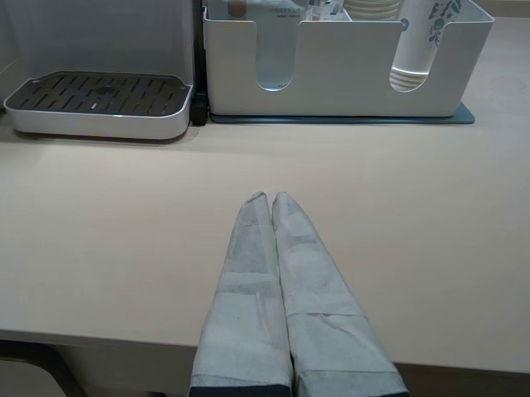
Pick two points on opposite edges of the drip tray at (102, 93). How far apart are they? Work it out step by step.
Real size ≈ 18.5 cm
Edge pixels: (17, 90), (185, 97)
Size in pixels = √((185 - 17)² + (97 - 90)²) = 168 px
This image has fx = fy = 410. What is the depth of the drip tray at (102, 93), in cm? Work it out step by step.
Distance = focal length × real size / size in pixels = 410 × 18.5 / 168 = 45.1 cm
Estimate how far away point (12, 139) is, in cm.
42.4
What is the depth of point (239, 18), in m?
0.392
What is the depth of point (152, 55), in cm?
45.3
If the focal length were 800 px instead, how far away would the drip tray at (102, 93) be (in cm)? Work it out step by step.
Distance = focal length × real size / size in pixels = 800 × 18.5 / 168 = 88.1 cm
